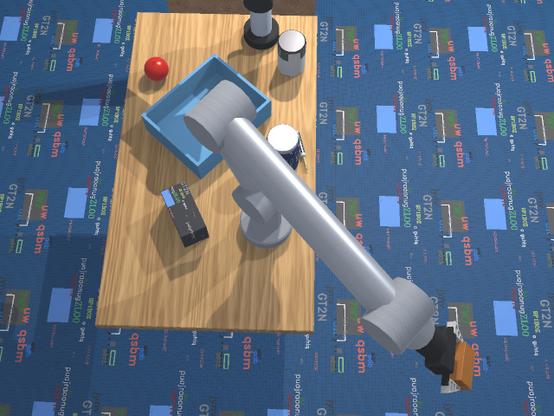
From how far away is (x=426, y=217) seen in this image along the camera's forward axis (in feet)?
8.308

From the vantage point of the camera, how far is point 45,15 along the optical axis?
9.503ft

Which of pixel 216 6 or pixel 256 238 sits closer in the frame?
pixel 256 238

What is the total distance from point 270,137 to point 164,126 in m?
0.320

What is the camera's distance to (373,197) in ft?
8.413

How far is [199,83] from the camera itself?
5.784ft

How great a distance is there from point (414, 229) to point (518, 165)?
0.498 meters

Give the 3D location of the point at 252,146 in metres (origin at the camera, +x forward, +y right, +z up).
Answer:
(1.252, -0.046, 0.114)

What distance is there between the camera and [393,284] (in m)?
1.226

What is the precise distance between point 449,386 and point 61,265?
5.330 ft

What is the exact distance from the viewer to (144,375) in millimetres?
2316

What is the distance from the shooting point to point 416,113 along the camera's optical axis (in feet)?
8.866

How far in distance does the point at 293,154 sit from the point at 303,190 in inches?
14.17

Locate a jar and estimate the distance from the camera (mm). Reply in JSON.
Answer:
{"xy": [286, 143], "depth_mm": 1573}

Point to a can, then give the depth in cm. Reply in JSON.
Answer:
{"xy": [291, 53], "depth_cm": 169.1}

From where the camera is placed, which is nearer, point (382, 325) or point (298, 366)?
point (382, 325)

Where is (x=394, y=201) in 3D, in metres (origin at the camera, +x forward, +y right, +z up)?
(2.557, 0.447, 0.025)

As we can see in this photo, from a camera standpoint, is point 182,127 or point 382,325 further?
point 182,127

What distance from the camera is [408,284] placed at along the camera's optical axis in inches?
47.95
